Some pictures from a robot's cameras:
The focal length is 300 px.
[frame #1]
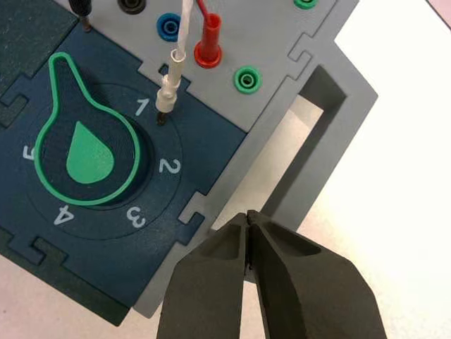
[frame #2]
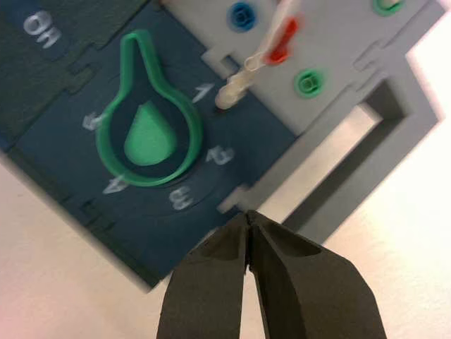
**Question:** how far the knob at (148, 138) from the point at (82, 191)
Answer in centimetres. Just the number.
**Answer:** 4.0

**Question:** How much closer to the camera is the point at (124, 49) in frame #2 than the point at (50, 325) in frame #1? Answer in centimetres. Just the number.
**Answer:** 7.8

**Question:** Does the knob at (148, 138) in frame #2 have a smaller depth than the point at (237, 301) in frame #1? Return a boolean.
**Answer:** false

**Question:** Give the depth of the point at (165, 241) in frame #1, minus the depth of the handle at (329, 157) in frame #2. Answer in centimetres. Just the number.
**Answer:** -7.7

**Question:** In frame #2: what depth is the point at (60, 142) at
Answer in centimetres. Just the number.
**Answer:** 13.9

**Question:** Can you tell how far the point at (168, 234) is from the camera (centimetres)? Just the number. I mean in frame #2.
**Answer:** 14.7

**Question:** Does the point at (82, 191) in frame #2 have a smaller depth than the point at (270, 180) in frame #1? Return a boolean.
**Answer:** true

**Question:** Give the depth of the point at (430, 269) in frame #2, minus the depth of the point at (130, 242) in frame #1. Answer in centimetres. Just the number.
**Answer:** 8.9

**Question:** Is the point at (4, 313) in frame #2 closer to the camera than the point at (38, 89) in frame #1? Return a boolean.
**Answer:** false

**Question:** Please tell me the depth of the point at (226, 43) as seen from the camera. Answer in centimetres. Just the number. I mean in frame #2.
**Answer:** 13.8

